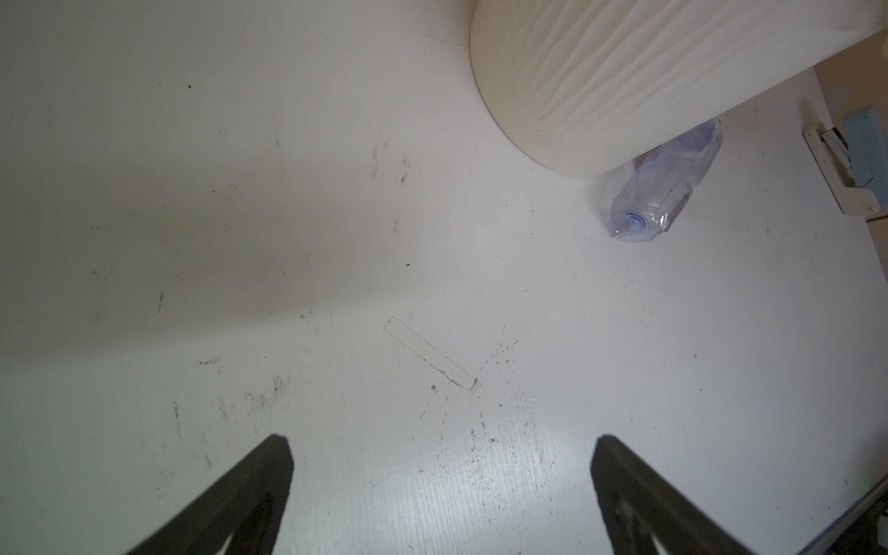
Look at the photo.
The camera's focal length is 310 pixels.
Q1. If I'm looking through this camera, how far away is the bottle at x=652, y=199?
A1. 28.3 cm

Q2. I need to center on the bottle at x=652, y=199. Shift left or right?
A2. right

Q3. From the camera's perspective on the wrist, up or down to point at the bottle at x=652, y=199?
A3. up

